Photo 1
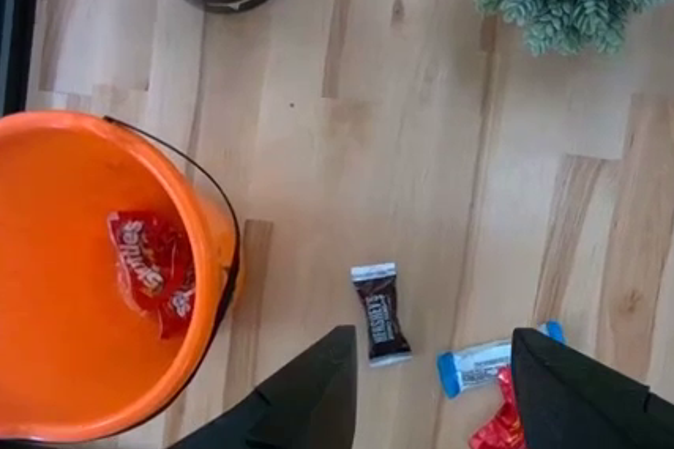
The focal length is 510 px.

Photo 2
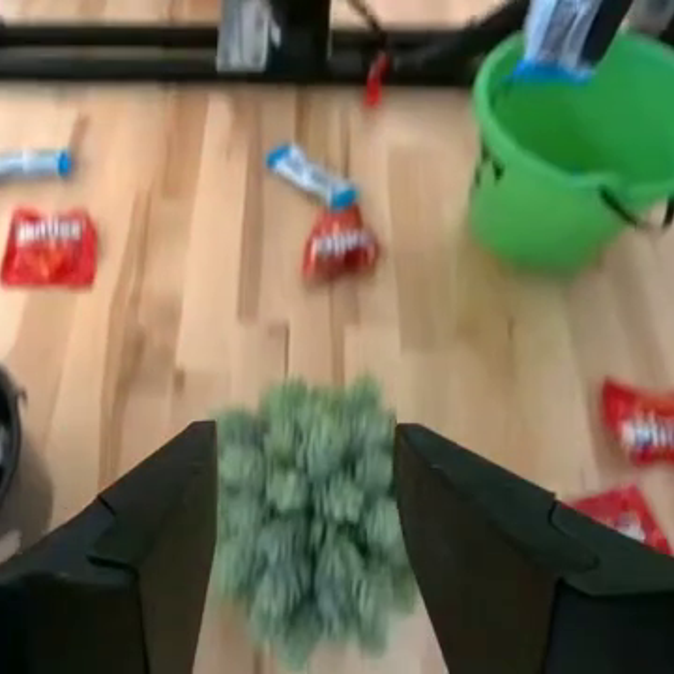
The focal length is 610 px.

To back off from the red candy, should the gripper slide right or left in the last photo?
left
